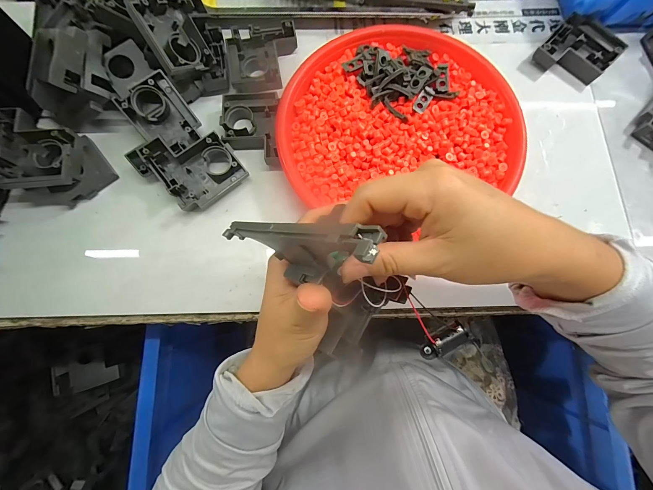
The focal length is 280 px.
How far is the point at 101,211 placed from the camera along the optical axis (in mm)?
304

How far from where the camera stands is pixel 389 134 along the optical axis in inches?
11.60

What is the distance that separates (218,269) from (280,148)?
141 millimetres

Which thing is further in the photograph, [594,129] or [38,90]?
[594,129]

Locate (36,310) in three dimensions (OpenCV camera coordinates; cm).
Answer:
(-28.9, 6.5, 27.9)

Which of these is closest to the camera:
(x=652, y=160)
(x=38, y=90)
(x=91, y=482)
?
(x=38, y=90)

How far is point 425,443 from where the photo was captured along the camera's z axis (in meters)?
0.197

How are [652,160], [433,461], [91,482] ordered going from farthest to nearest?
[91,482] → [652,160] → [433,461]

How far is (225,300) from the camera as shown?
28.3cm

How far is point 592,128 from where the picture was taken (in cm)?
33.0

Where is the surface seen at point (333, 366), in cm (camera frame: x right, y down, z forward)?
(0.9, 16.7, 38.7)

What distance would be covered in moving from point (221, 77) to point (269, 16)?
0.338 feet

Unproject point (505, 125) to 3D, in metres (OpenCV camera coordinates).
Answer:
(0.193, -0.129, 0.302)

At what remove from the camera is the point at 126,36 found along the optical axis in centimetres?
29.9

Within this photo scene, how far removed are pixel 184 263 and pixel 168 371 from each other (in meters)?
0.194

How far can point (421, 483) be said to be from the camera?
0.181 meters

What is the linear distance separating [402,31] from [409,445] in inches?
15.96

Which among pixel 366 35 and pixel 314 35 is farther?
pixel 314 35

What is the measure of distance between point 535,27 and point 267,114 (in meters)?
0.367

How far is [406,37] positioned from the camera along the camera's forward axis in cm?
32.4

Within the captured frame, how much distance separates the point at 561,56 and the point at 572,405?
0.464 metres

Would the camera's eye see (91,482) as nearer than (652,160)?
No

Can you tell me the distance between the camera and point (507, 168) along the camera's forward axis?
289mm
